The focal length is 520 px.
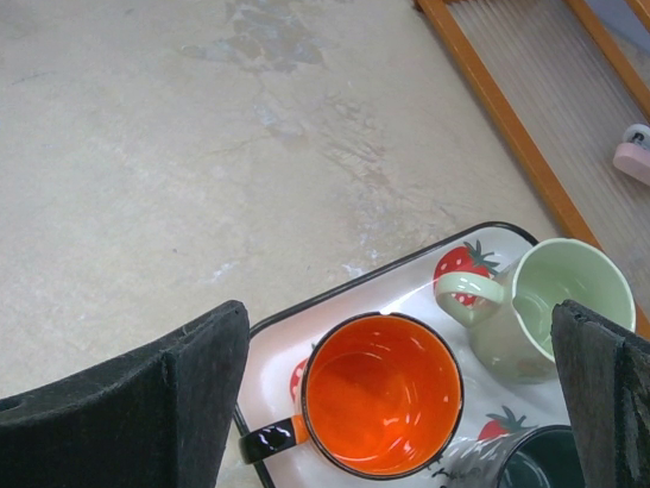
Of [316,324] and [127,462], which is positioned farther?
[316,324]

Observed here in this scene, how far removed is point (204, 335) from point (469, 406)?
0.29 m

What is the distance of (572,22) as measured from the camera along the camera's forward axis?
1.710 feet

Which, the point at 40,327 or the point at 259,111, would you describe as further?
the point at 259,111

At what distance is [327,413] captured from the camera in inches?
13.33

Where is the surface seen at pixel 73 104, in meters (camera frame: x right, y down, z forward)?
(-0.182, -0.102, 0.411)

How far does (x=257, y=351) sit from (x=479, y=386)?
0.528 feet

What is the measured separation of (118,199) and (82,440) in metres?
0.33

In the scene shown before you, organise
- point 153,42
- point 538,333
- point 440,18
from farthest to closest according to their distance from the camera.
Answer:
point 440,18
point 153,42
point 538,333

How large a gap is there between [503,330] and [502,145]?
20.4 cm

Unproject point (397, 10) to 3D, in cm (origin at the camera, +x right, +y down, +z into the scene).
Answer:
(7.1, -22.5, 49.6)

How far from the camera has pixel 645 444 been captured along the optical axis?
84 mm

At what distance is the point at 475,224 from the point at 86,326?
0.28 meters

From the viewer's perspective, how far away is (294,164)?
1.370ft

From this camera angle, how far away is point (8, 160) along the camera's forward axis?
1.275ft

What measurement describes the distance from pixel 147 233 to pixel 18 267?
79 mm

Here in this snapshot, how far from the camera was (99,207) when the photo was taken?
384mm

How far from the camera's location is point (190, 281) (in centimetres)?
37.2

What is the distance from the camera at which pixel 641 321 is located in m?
0.38

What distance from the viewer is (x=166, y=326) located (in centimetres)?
35.8

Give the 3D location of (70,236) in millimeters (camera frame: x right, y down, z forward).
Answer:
(-167, -5, 374)

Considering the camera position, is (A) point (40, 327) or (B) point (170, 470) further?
(A) point (40, 327)

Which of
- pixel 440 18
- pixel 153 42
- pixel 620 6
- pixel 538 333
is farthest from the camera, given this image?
pixel 620 6
